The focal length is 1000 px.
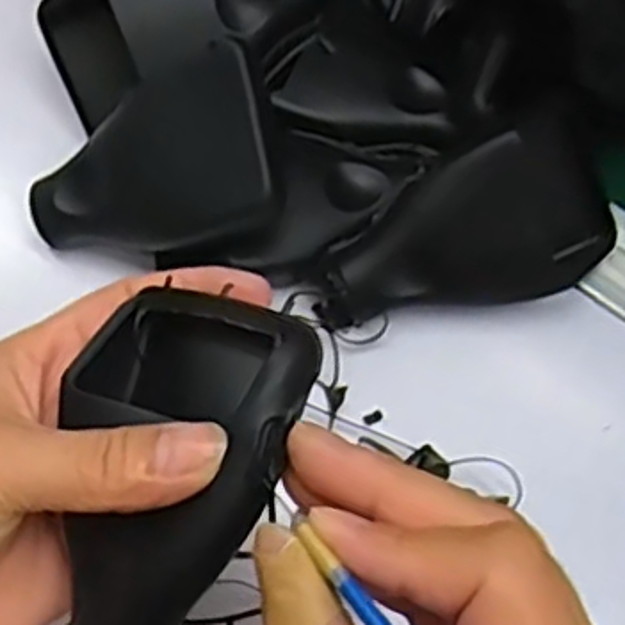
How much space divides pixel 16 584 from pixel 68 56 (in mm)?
222

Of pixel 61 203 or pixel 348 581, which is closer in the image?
pixel 348 581

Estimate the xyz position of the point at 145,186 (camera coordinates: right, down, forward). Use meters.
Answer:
(-0.059, -0.045, 0.356)

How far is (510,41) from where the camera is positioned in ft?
1.228

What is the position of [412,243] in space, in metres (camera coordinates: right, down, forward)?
(0.035, -0.024, 0.358)

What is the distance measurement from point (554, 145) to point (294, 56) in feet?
0.347

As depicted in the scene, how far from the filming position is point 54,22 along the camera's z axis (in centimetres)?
39.0

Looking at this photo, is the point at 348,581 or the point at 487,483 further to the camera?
the point at 487,483

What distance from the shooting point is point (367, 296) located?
1.196 ft

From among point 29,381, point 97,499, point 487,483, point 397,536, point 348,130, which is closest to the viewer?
point 397,536

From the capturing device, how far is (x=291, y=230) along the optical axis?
37.2 centimetres

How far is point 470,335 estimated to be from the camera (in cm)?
37.9

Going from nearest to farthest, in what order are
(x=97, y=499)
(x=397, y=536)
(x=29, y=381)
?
(x=397, y=536)
(x=97, y=499)
(x=29, y=381)

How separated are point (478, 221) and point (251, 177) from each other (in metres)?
0.085

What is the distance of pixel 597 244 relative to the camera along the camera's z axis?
0.379 meters

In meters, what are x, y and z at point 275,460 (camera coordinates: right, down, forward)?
(-0.009, 0.035, 0.236)

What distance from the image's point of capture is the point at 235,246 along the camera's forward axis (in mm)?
359

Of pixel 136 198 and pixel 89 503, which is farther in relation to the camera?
pixel 136 198

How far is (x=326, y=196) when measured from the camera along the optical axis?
379 millimetres

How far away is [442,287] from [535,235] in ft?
0.127

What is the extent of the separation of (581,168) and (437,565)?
0.215m

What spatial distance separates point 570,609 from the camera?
0.640 ft

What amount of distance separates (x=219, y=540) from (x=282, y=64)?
8.49 inches
